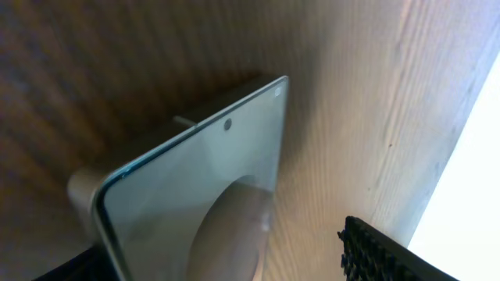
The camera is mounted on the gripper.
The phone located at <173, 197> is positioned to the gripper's left.
